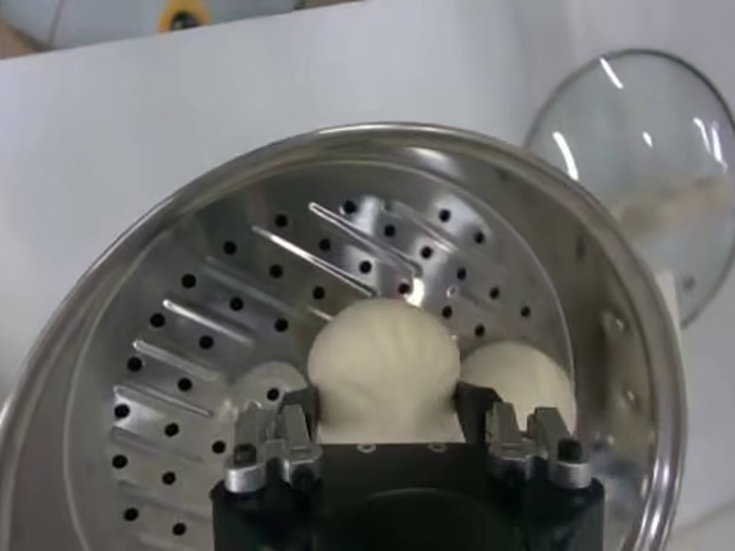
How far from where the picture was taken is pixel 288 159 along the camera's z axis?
0.576 ft

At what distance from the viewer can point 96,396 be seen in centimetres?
22.2

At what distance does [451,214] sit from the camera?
0.270 meters

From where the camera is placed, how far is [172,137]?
362mm

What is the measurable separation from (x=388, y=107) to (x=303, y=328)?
0.234 m

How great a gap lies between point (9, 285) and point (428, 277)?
289mm

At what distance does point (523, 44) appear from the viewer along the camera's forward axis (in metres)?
0.439

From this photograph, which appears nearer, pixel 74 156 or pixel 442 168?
pixel 442 168

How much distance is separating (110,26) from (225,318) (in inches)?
29.89

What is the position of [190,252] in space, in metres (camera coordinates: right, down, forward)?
(-0.082, -0.011, 0.228)

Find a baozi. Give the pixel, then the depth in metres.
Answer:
[382,357], 0.220 metres

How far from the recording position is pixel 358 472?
15.1cm

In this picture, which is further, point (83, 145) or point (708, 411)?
point (708, 411)

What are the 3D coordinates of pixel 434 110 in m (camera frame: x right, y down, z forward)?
(0.057, -0.140, 0.420)

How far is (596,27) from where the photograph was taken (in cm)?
45.8

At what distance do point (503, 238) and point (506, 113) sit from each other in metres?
0.209

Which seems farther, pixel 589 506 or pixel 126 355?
pixel 126 355

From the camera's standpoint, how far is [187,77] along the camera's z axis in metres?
0.362
